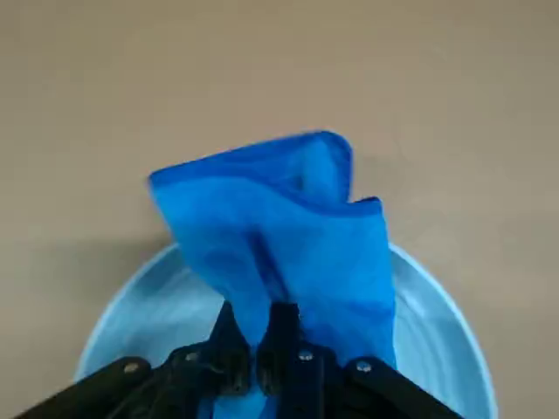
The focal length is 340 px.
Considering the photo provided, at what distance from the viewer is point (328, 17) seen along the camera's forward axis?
207mm

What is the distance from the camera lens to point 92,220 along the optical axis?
191mm

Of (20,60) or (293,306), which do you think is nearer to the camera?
(293,306)

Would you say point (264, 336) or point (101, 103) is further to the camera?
point (101, 103)

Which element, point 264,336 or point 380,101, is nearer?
point 264,336

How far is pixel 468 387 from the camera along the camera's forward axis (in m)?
0.163

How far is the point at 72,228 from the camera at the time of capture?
0.190 m

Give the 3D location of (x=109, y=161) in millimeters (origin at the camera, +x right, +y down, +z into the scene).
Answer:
(-100, -30, 195)

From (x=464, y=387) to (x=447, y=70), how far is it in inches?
6.98

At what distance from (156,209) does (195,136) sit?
48mm

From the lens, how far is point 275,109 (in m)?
0.200

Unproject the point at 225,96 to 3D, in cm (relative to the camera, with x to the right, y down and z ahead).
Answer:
(-3.4, -7.0, 20.1)

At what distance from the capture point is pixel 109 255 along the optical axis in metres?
0.188

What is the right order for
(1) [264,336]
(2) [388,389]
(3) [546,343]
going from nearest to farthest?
(2) [388,389]
(1) [264,336]
(3) [546,343]

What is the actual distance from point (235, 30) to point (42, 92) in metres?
0.121

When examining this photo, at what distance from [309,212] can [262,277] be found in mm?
31

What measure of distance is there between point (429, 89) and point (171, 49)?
15.8 centimetres

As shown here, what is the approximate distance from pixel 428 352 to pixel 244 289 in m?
0.110

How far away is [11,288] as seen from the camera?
7.28 inches

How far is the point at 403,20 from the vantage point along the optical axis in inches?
8.16

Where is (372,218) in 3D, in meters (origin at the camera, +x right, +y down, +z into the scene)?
(0.035, 0.002, 0.133)

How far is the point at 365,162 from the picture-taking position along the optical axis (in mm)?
197

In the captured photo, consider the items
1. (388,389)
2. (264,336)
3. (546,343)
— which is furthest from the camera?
(546,343)
